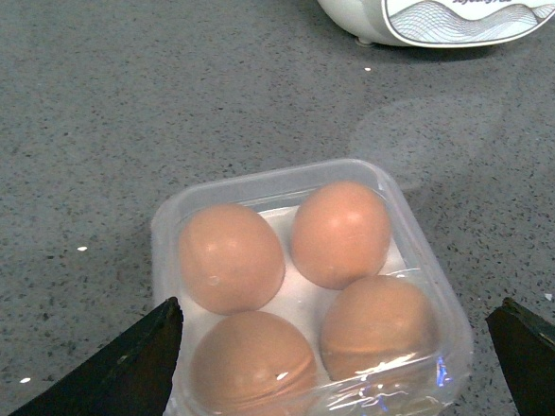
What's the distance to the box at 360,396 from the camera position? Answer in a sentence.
The camera is 11.9 centimetres from the box at 360,396.
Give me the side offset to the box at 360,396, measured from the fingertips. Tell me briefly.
From here, 1.0 centimetres right.
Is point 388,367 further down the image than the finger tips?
Yes.
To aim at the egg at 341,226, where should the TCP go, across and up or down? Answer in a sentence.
Slide 0.6 centimetres right and 0.1 centimetres up.
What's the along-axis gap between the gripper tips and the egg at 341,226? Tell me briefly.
4.5 centimetres from the fingertips.
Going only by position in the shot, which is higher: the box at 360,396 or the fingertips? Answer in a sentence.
The fingertips are higher in the shot.
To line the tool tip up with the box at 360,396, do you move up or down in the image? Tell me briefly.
Needs to go down.
